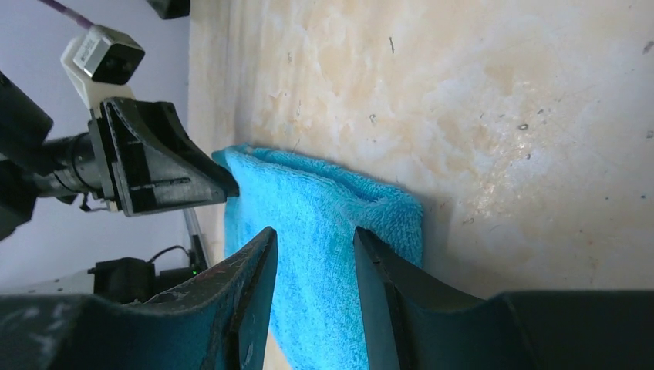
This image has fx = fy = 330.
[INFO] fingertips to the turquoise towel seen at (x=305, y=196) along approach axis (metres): 0.030
